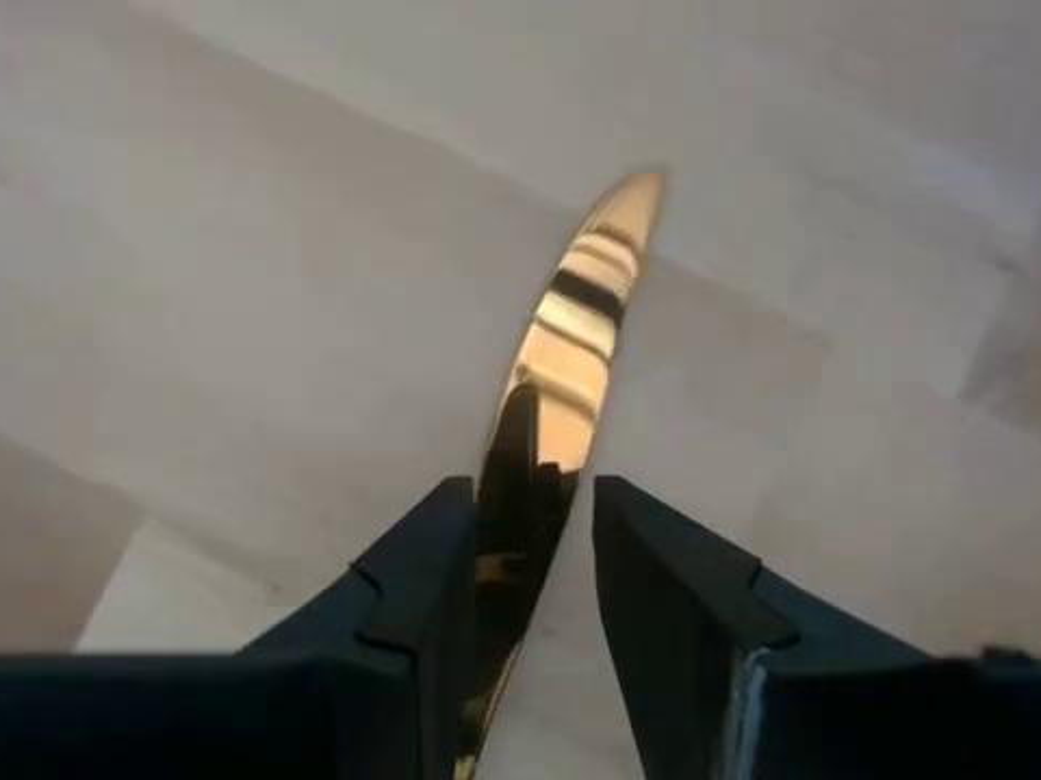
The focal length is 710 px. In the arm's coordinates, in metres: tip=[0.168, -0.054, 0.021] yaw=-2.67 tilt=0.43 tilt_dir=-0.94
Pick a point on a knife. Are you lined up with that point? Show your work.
Knife: at (564, 371)
Going straight down, the gripper lands at: (540, 493)
Offset right in the image ≈ 0.005 m
Offset up in the image ≈ 0.025 m
Image right, in the arm's axes = (cos(yaw), sin(yaw)) = (cos(-2.67), sin(-2.67)) = (-0.891, -0.454)
Image up, in the arm's axes = (-sin(yaw), cos(yaw)) = (0.454, -0.891)
Move = offset right * image right + offset up * image up = 0.005 * (-0.891, -0.454) + 0.025 * (0.454, -0.891) = (0.007, -0.025) m
Target = tip + move = (0.168, -0.054) + (0.007, -0.025) = (0.175, -0.079) m
Distance to move = sqrt(0.007^2 + (-0.025)^2) = 0.026 m
Lined up (within 0.02 m)? 0.026 >= 0.02, so no
